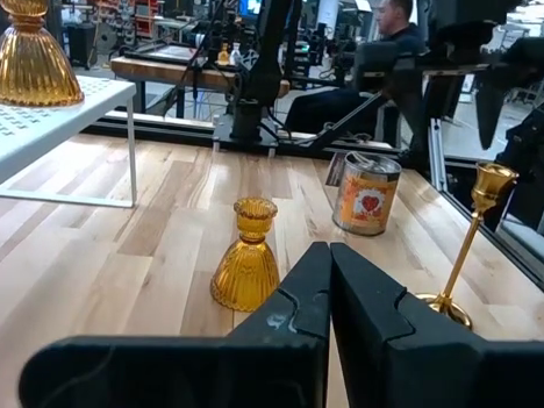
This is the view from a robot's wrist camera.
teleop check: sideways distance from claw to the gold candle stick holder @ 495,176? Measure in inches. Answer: right 5.9
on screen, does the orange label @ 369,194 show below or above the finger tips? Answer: above
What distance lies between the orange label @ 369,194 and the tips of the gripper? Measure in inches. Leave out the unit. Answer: 15.3
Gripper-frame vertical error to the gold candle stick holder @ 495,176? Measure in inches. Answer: down 1.1
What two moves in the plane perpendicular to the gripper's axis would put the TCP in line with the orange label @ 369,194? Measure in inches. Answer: right 3.3 / down 4.0
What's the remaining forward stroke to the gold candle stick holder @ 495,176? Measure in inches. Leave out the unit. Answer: 7.6
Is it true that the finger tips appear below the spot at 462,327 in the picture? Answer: no
